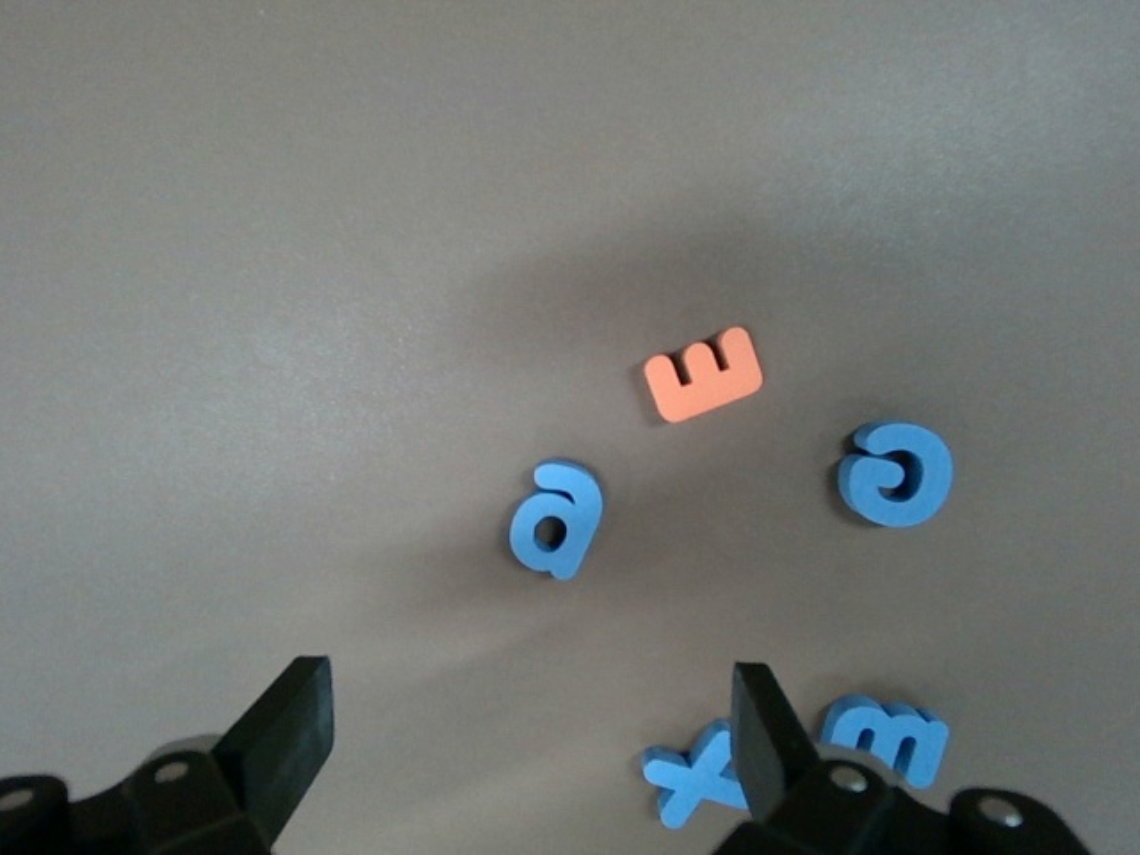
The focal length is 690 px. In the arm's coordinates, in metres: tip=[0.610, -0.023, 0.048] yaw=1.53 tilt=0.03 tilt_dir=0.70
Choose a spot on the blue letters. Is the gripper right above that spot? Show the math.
Blue letters: pixel (556, 517)
Spot straight below the gripper: (539, 611)
Error right in the picture ≈ 0.007 m
Error up in the picture ≈ 0.030 m
Picture right, in the arm's axes = (cos(yaw), sin(yaw)) = (cos(1.53), sin(1.53)) = (0.041, 0.999)
Picture up, in the arm's axes = (-sin(yaw), cos(yaw)) = (-0.999, 0.041)
Move = error right × picture right + error up × picture up = 0.007 × (0.041, 0.999) + 0.030 × (-0.999, 0.041) = (-0.030, 0.008) m
Goal = tip + move = (0.610, -0.023) + (-0.030, 0.008) = (0.580, -0.015) m
Length of the move = √((-0.030)² + 0.008²) = 0.031 m
Lined up (within 0.02 m)? 0.031 ≥ 0.02, so no
